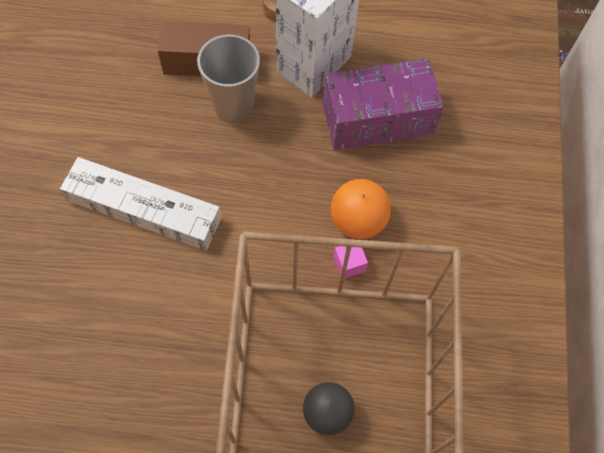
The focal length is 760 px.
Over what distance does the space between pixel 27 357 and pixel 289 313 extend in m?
0.30

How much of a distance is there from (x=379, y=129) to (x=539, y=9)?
329 mm

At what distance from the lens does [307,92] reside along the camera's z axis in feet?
3.33

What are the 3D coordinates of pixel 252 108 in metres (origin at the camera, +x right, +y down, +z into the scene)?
(-0.065, -0.155, 0.996)

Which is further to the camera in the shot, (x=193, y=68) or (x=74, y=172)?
(x=193, y=68)

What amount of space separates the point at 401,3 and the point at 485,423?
0.59m

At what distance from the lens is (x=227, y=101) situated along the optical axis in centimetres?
93.9

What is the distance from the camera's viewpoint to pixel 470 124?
1.01 metres

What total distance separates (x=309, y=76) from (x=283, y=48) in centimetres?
4.8

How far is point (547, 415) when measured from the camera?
2.823ft

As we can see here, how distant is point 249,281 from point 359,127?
0.774 ft

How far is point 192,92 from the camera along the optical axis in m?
1.02

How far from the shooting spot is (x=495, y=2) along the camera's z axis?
1.09m

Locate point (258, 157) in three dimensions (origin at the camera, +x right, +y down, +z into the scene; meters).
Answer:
(-0.057, -0.089, 0.981)

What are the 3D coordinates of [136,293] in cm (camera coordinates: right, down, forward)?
(-19.7, 7.9, 90.5)

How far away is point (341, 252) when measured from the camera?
0.90 m

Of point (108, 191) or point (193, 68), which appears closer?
point (108, 191)

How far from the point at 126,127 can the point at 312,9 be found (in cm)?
29.5

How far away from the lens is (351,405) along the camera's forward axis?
81.6 centimetres

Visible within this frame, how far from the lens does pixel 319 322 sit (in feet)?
2.94
